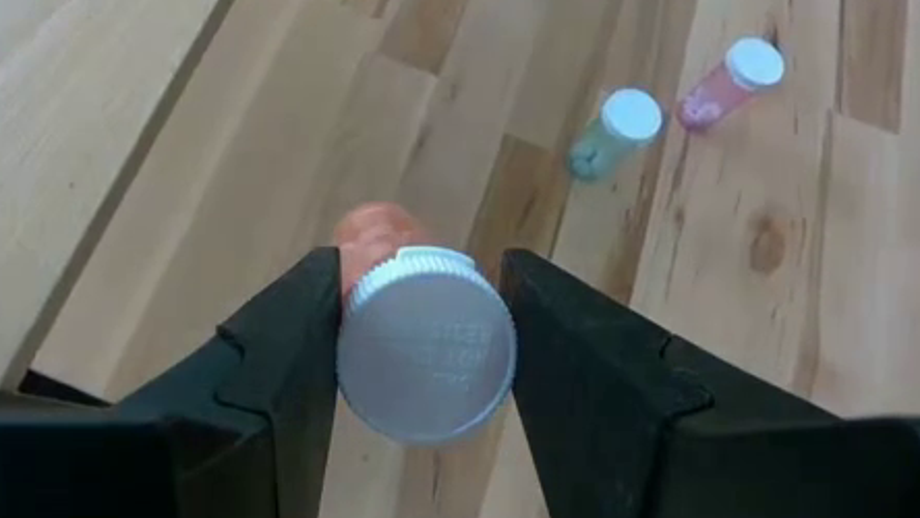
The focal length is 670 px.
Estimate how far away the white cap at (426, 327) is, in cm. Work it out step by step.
Physical size ≈ 2.7 cm
Edges: (426, 247), (426, 442)
Apparent size = 442 − 247 = 195 px
Distance = focal length × physical size / apparent size = 670 × 2.7 / 195 = 9.3 cm
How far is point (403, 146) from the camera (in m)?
0.359
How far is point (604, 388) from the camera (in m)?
0.070
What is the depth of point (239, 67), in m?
0.367
